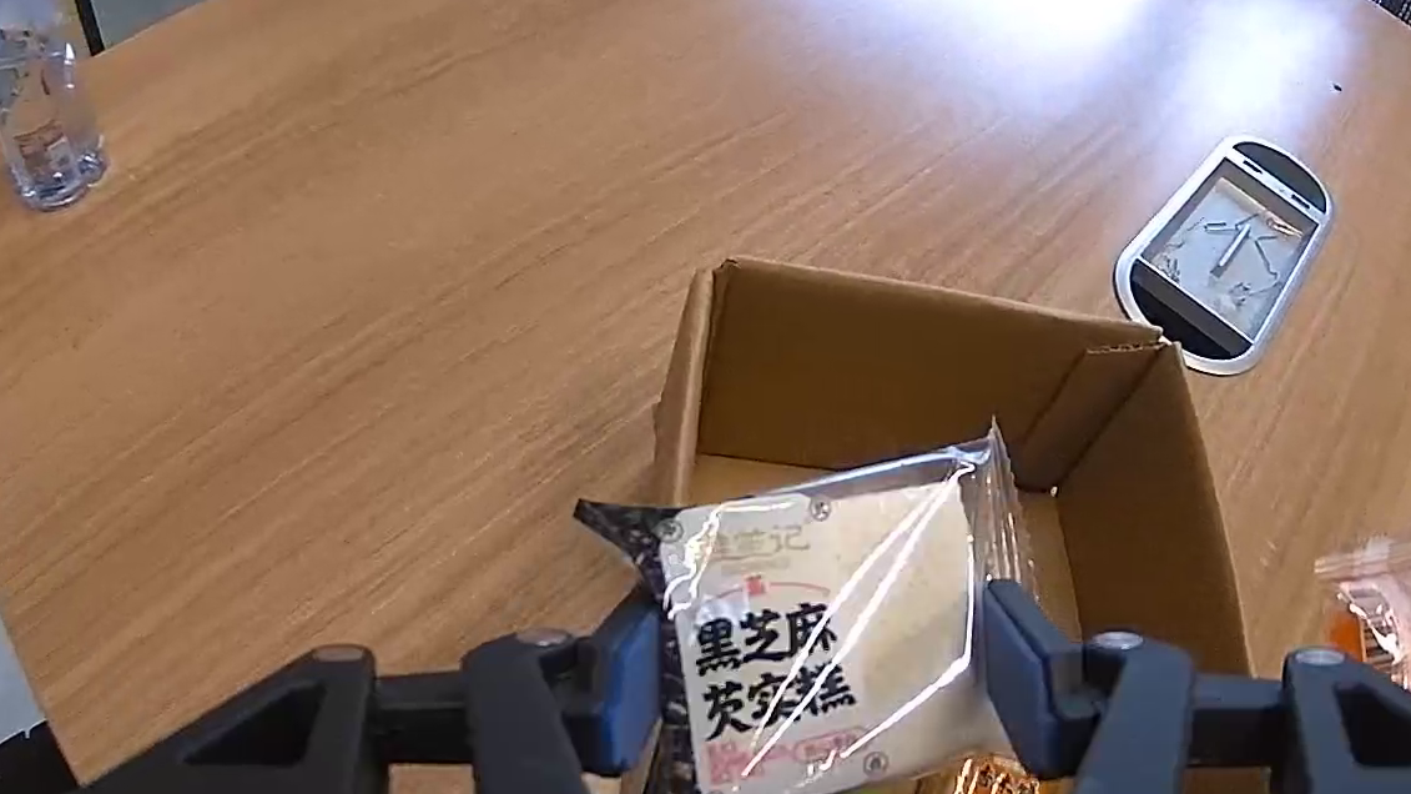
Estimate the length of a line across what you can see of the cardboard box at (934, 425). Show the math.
Physical size: about 16.1 cm
Edges: (674, 348), (1218, 511)
Size in pixels = sqrt((1218 - 674)^2 + (511 - 348)^2) = 568 px
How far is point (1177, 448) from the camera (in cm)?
27.0
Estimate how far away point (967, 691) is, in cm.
14.2
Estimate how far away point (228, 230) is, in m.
0.364
